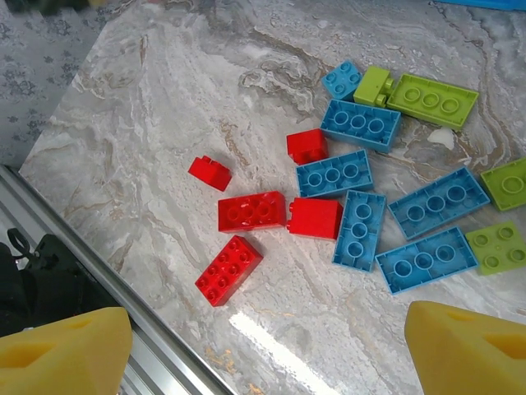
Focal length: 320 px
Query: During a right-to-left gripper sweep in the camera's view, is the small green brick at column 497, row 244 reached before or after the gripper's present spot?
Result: before
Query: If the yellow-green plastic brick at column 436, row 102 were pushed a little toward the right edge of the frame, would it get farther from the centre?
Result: yes
